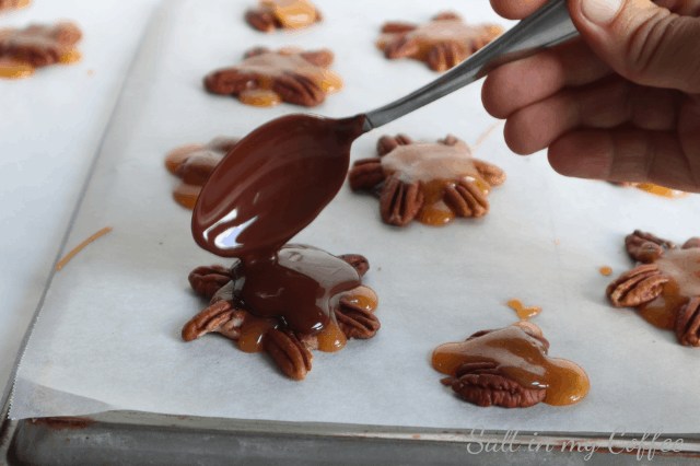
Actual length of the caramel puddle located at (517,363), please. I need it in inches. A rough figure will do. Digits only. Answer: 2
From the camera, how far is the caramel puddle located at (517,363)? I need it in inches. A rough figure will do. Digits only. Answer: 13
